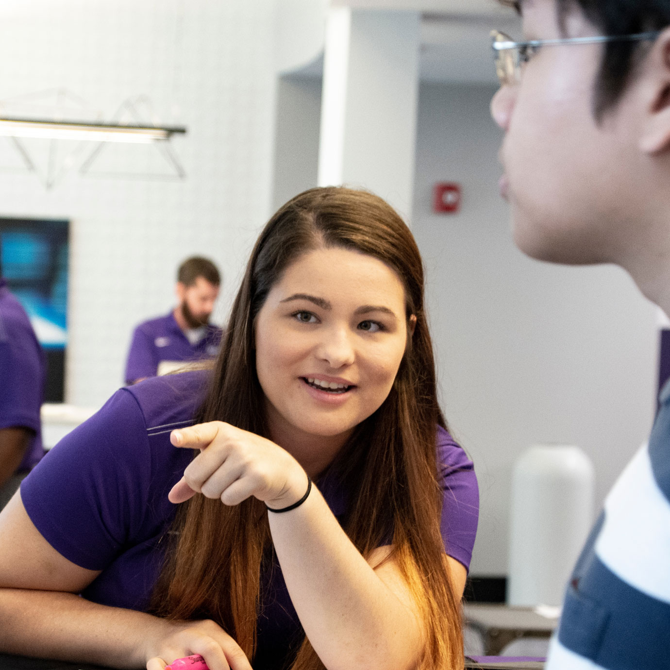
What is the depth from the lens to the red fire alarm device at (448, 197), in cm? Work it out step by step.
Edge pixels: (446, 181), (446, 213)
Real span parallel to the image plane: about 18.9 cm
Span in the image = 213 - 181 = 32 px
Focal length: about 990 px
Depth = focal length * real span / span in the image = 990 * 18.9 / 32 = 584.7 cm
